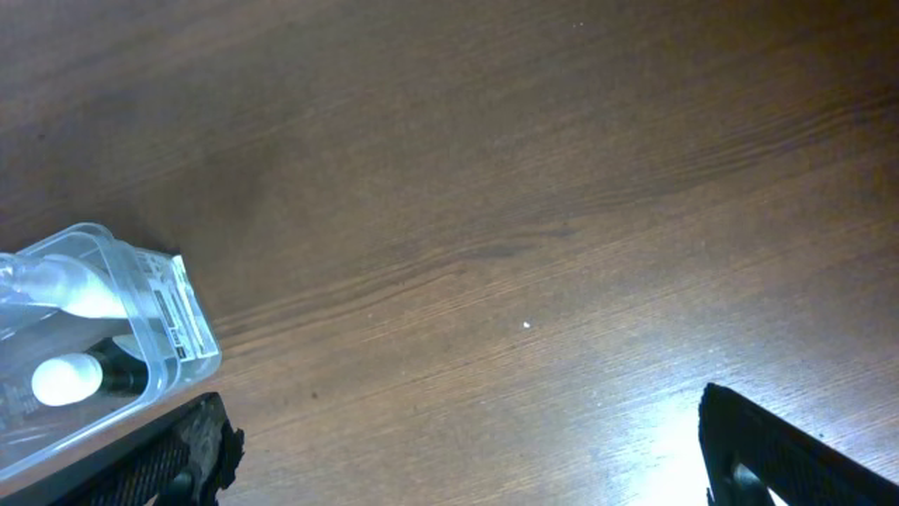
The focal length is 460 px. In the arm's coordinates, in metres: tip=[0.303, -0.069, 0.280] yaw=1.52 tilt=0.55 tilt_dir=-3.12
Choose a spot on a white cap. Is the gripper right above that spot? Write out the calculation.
White cap: at (66, 378)
Where the gripper would land: (462, 336)
Error right in the image ≈ -0.245 m
Error up in the image ≈ -0.022 m
Image right, in the arm's axes = (cos(yaw), sin(yaw)) = (cos(1.52), sin(1.52)) = (0.051, 0.999)
Image up, in the arm's axes = (-sin(yaw), cos(yaw)) = (-0.999, 0.051)
Move = error right × image right + error up × image up = -0.245 × (0.051, 0.999) + (-0.022) × (-0.999, 0.051) = (0.009, -0.246) m
Goal = tip + move = (0.303, -0.069) + (0.009, -0.246) = (0.312, -0.315) m
Length of the move = √(0.009² + (-0.246)²) = 0.246 m
Lined up (within 0.02 m)? 0.246 ≥ 0.02, so no
